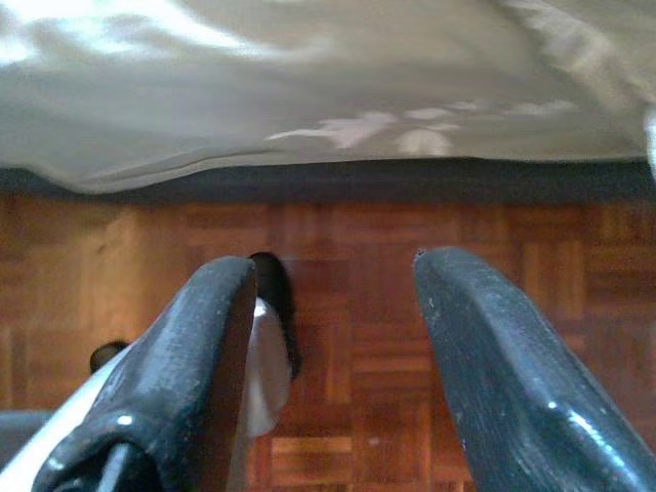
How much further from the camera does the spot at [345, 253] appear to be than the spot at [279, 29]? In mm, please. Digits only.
439
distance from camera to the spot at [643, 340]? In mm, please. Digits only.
703
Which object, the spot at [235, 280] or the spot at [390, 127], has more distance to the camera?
spot at [390, 127]
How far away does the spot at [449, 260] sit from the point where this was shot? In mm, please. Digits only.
87
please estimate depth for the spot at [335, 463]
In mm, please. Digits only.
693
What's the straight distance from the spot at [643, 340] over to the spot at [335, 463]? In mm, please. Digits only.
568
